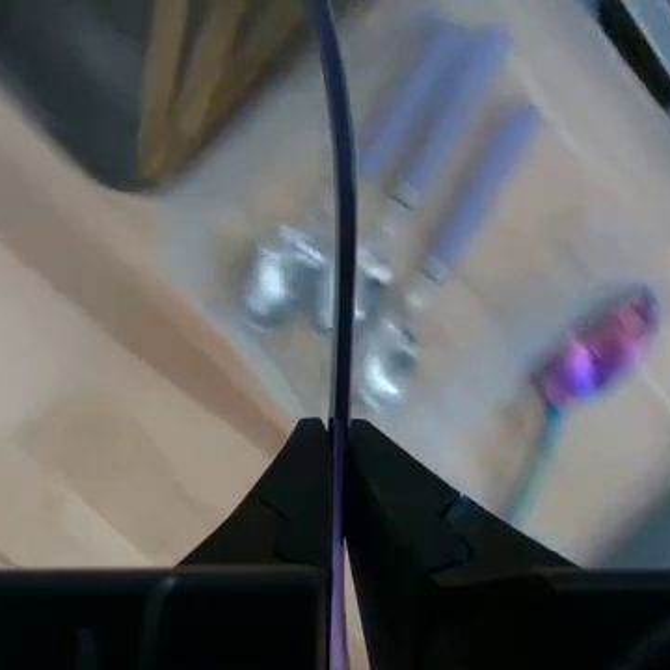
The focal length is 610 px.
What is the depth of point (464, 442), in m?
0.303
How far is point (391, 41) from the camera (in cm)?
27.6
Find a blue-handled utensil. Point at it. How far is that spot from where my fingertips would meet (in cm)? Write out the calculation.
Where the fingertips would meet: at (346, 440), depth: about 10.9 cm
Blue-handled utensil: at (391, 345), depth: about 28.9 cm
Ahead = object depth - fingertip depth = 28.9 - 10.9 = 18.0 cm
Right of the fingertips: about 3.9 cm
Down from the fingertips: about -1.5 cm
Total distance = sqrt(ahead^2 + right^2 + down^2) = sqrt(18.0^2 + 3.9^2 + (-1.5)^2) = 18.5 cm
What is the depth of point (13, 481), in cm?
28.3
